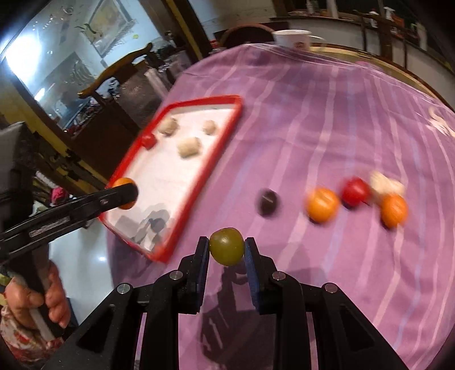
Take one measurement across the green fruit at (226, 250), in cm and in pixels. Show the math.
Physical size ≈ 2.8 cm
Edge pixels: (226, 227), (227, 266)
Apparent size = √((227 - 226)² + (266 - 227)²) = 39 px
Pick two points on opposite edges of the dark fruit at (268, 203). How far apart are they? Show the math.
Physical size ≈ 2.4 cm
Edge pixels: (257, 200), (279, 206)
Apparent size = √((279 - 257)² + (206 - 200)²) = 23 px
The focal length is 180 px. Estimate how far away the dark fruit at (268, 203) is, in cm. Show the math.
Depth = focal length · physical size / apparent size = 180 · 2.4 / 23 = 18.8 cm
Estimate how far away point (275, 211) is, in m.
0.183
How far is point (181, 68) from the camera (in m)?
0.474
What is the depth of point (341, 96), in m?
0.237
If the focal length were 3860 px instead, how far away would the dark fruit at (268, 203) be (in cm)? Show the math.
Depth = focal length · physical size / apparent size = 3860 · 2.4 / 23 = 402.8 cm
